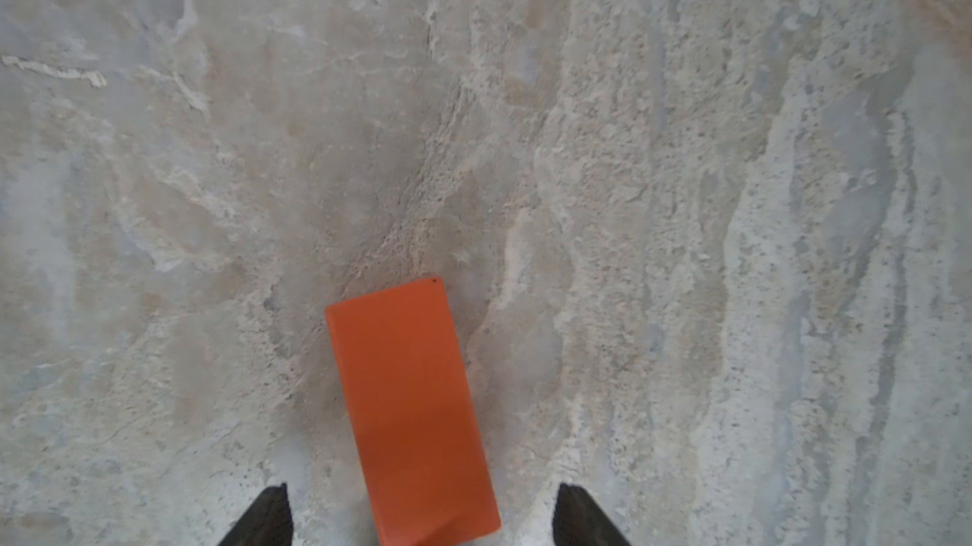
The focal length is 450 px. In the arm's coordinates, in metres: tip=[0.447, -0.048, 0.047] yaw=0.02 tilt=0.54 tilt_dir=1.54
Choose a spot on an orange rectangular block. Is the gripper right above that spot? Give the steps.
Orange rectangular block: pixel (396, 344)
Where the gripper would land: (412, 485)
Offset right in the picture ≈ -0.003 m
Offset up in the picture ≈ 0.032 m
Picture right, in the arm's axes = (cos(yaw), sin(yaw)) = (cos(0.02), sin(0.02)) = (1.000, 0.020)
Picture up, in the arm's axes = (-sin(yaw), cos(yaw)) = (-0.020, 1.000)
Move = offset right · picture right + offset up · picture up = -0.003 · (1.000, 0.020) + 0.032 · (-0.020, 1.000) = (-0.004, 0.032) m
Target = tip + move = (0.447, -0.048) + (-0.004, 0.032) = (0.443, -0.016) m
Distance to move = √((-0.004)² + 0.032²) = 0.032 m
Lined up (within 0.02 m)? 0.032 ≥ 0.02, so no
